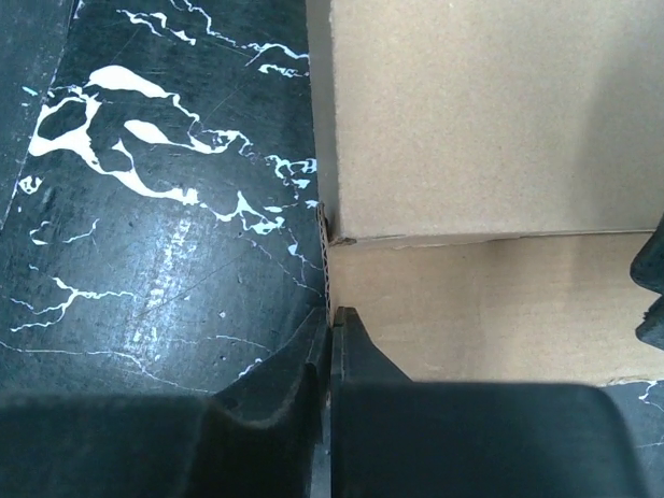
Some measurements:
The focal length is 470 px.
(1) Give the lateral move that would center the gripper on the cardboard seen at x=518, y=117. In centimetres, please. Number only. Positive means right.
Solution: 5.6
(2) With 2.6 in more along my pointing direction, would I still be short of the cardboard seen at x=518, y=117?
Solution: no
